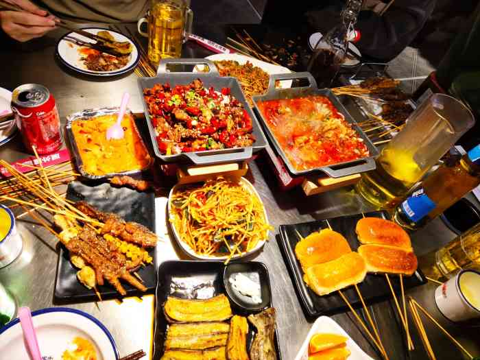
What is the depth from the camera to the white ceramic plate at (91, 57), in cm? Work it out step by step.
Edge pixels: (56, 48), (139, 56)
Physical span across the line of sight ≈ 19.9 cm
Span in pixels = √((139 - 56)² + (56 - 48)²) = 83 px
Focal length ≈ 350 px
Distance = focal length · physical span / span in pixels = 350 · 19.9 / 83 = 83.9 cm
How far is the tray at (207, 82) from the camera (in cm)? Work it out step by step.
Edge pixels: (144, 113), (254, 114)
Physical span across the line of sight ≈ 21.3 cm
Span in pixels = √((254 - 144)² + (114 - 113)²) = 110 px
Distance = focal length · physical span / span in pixels = 350 · 21.3 / 110 = 67.8 cm
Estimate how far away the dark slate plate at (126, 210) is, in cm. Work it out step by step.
Edge pixels: (104, 183), (104, 299)
Physical span across the line of sight ≈ 19.1 cm
Span in pixels = 299 - 183 = 116 px
Distance = focal length · physical span / span in pixels = 350 · 19.1 / 116 = 57.6 cm
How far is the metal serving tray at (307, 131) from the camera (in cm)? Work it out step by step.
Edge pixels: (271, 75), (347, 175)
Physical span across the line of sight ≈ 26.7 cm
Span in pixels = √((347 - 271)² + (175 - 75)²) = 126 px
Distance = focal length · physical span / span in pixels = 350 · 26.7 / 126 = 74.2 cm
